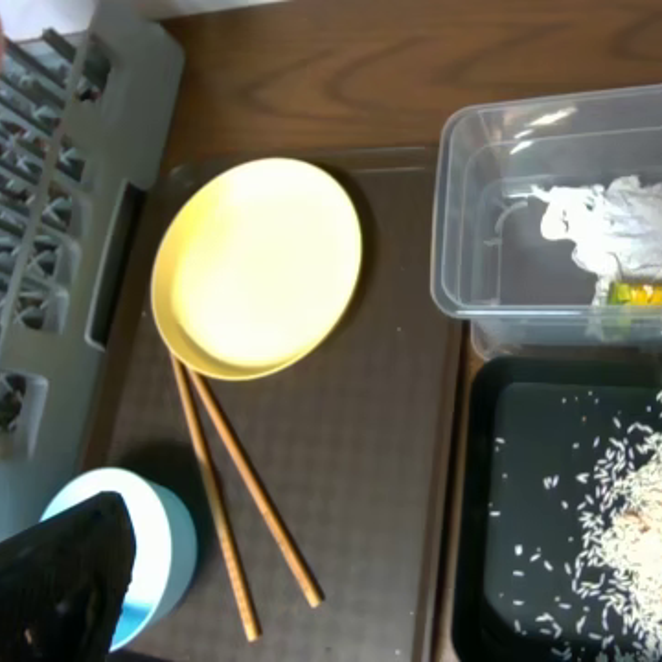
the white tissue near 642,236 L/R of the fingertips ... right
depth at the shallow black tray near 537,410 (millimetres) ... 394
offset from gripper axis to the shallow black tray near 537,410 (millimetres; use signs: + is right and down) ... [+76, +142]
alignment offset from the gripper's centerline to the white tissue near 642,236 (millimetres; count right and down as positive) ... [+142, +34]
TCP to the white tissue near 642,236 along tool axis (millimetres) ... 303
